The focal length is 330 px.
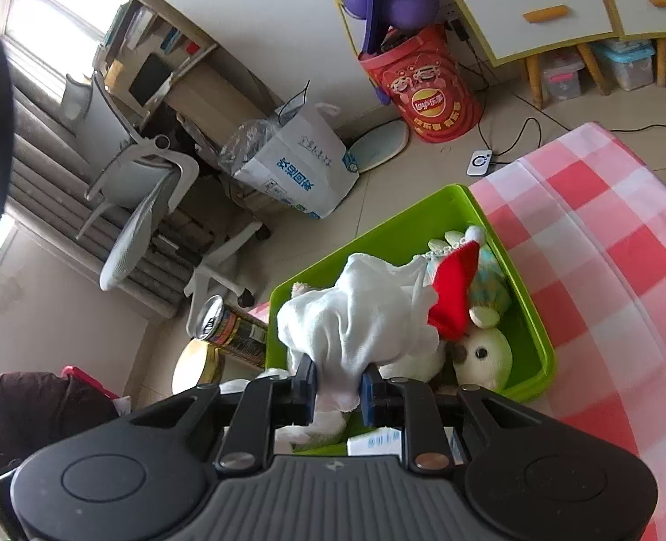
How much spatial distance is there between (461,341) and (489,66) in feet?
3.33

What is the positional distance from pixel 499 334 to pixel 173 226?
1.70 m

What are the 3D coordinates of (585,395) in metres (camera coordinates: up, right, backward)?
(-0.090, 0.190, -0.180)

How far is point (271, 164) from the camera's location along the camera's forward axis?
1.02 metres

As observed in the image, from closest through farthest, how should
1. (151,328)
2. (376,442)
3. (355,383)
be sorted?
(355,383)
(376,442)
(151,328)

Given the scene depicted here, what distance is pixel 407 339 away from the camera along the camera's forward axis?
4.90 inches

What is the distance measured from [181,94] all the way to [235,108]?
25.2 centimetres

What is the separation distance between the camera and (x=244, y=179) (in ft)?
3.56

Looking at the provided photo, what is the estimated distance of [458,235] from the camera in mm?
321

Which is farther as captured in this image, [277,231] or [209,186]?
[209,186]

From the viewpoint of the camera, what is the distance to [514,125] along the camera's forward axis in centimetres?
77.2

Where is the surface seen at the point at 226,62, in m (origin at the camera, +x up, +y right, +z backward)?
(0.864, -0.437, -1.117)

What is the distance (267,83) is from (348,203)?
624mm

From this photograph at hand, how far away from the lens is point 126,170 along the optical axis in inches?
39.72

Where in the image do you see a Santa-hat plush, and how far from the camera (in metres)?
(454, 298), 0.231 metres

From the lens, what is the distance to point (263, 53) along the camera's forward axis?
1.04m

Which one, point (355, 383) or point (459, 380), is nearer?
point (355, 383)

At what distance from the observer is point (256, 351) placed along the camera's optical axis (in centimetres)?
35.1
